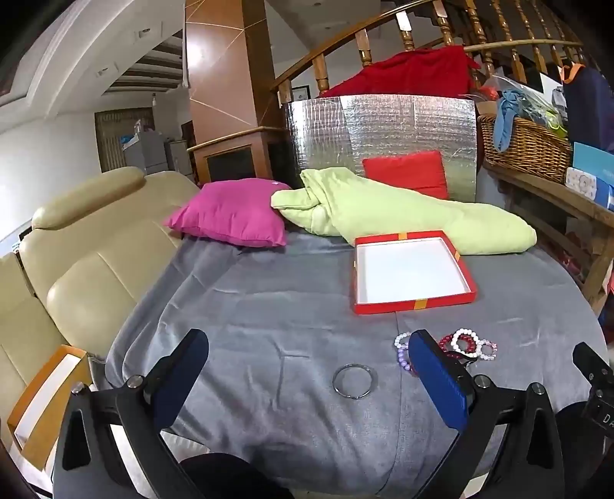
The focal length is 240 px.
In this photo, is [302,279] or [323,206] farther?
[323,206]

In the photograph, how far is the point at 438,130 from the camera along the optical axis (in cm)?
90.2

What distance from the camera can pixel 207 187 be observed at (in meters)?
0.858

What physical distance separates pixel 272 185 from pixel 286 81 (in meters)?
0.746

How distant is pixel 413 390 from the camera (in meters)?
0.287

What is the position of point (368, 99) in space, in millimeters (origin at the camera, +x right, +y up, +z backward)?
(307, 808, -925)

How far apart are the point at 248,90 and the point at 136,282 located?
3.093ft

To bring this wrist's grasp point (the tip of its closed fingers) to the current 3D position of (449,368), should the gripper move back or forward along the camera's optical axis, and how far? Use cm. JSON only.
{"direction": "back", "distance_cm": 5.9}

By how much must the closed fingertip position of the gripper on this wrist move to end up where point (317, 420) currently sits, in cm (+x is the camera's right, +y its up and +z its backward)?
(1.6, -19.0, -15.2)

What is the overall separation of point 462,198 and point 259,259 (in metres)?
1.057

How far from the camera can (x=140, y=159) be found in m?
3.181

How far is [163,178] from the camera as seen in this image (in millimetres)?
923

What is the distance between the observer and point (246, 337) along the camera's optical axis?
0.440m

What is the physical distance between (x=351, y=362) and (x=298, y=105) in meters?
1.194

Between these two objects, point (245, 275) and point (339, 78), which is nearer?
point (245, 275)

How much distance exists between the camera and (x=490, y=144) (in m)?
0.686

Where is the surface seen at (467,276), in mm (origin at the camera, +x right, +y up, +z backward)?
(367, -29, -445)

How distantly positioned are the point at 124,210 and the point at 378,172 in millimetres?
1130

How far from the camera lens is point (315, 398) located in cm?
31.2

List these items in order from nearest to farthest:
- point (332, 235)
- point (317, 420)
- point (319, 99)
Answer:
point (317, 420)
point (332, 235)
point (319, 99)

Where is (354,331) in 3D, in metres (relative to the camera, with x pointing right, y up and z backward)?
(0.087, -0.124, -0.415)

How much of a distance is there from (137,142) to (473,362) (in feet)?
16.199

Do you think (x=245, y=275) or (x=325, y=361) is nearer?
(x=325, y=361)

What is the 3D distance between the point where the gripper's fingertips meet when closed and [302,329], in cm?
31.9

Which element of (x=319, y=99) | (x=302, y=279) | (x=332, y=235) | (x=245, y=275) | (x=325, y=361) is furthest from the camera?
(x=319, y=99)

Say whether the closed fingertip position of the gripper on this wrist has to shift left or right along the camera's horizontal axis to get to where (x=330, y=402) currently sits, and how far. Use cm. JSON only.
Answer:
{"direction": "right", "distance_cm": 3.5}

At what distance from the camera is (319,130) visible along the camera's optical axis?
3.535 ft
